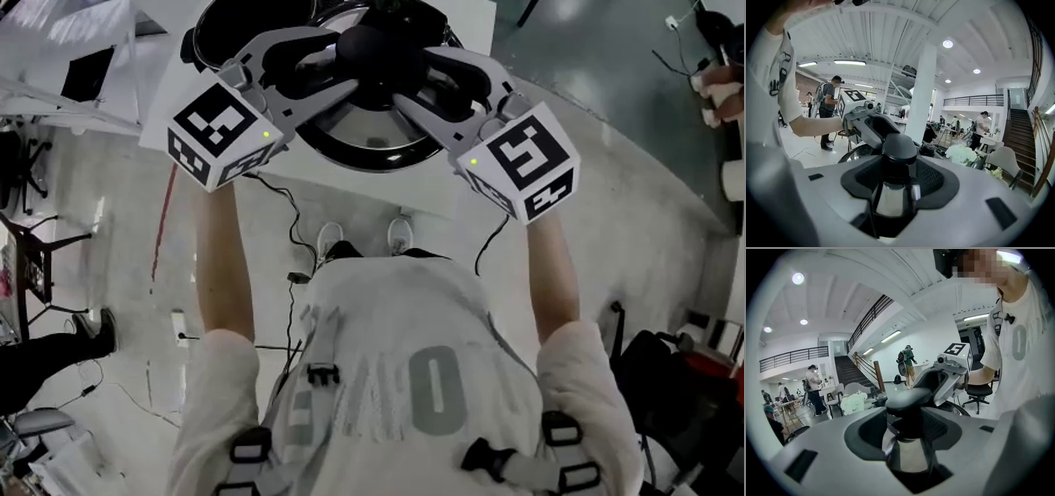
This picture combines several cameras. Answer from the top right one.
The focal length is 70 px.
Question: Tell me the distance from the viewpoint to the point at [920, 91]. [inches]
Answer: 40.9 inches

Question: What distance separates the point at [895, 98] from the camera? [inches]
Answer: 60.0 inches

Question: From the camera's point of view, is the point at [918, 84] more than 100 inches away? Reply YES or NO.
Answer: NO

